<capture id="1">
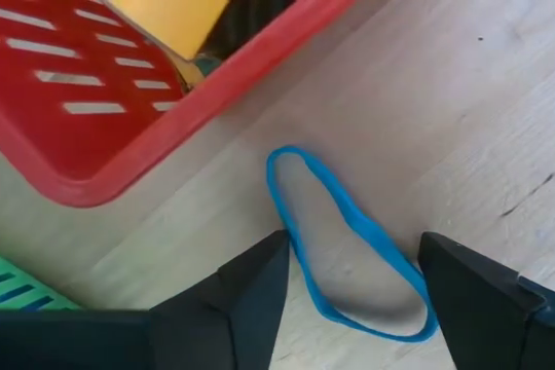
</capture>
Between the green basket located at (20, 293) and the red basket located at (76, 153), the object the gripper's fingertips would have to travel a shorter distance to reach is the red basket.
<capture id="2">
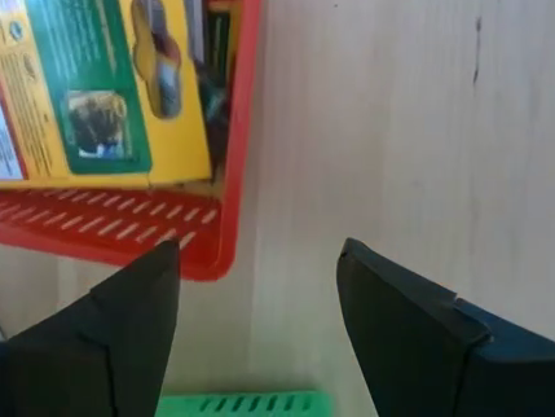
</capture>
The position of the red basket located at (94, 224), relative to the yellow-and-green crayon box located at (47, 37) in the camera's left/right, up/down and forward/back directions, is 1 centimeter to the right, 6 centimeters down and 2 centimeters forward.
